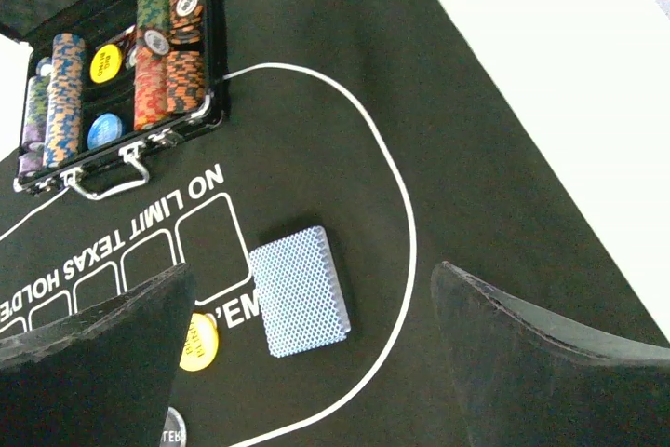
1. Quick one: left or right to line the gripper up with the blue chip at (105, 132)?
left
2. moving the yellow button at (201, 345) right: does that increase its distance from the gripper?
no
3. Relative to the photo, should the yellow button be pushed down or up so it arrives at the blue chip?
up
